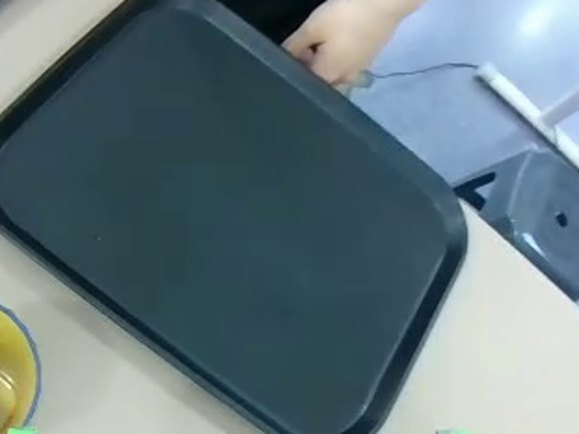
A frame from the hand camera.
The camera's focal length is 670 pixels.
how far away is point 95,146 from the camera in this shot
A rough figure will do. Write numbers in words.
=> Forty-six centimetres.
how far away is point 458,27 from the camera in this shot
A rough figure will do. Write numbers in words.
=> One hundred ninety-five centimetres.
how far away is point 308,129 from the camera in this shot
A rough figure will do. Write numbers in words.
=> Fifty-four centimetres.
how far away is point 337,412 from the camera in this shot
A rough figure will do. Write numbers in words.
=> Forty-six centimetres.
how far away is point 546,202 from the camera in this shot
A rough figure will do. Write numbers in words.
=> One hundred twenty-eight centimetres.
